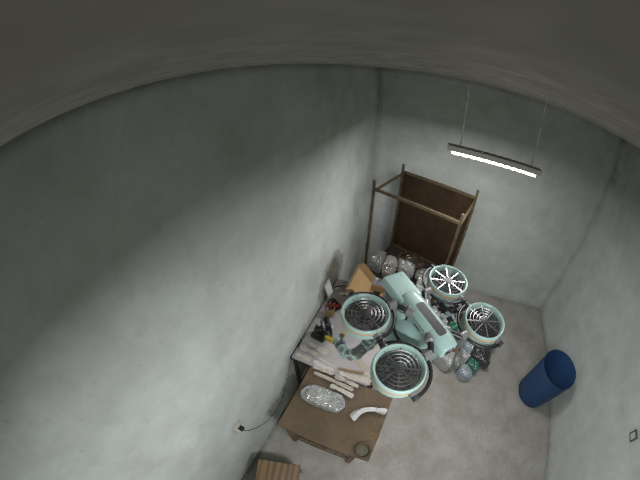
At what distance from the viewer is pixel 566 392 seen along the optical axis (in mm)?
1638

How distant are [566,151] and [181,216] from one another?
11.117ft

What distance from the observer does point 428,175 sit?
281.8cm

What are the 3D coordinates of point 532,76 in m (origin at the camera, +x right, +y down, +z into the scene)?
(0.220, -0.169, 0.174)

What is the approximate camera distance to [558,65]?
0.264 ft

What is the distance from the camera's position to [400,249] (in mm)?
3215

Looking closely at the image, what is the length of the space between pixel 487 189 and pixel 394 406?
2.548 meters

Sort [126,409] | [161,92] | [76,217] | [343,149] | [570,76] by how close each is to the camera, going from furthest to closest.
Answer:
1. [343,149]
2. [126,409]
3. [161,92]
4. [76,217]
5. [570,76]

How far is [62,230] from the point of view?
0.400 meters

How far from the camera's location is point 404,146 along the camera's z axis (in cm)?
275.3

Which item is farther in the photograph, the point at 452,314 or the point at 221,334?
the point at 452,314

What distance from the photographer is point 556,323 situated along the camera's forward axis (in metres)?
2.389

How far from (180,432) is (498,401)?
2.980 metres

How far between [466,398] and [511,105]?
121.22 inches

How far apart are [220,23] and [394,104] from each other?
2.920 meters

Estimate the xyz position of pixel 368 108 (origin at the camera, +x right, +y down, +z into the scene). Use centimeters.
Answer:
(47.3, -128.3, 233.7)

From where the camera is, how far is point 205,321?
3.199 ft

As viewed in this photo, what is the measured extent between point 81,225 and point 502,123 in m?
3.177

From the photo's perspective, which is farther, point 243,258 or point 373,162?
point 373,162

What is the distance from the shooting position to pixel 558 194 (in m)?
2.132

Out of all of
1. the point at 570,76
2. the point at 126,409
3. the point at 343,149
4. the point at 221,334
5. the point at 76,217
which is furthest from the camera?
the point at 343,149

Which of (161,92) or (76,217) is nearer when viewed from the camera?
(76,217)

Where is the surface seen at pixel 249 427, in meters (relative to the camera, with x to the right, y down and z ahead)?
(-0.523, 1.392, 1.576)
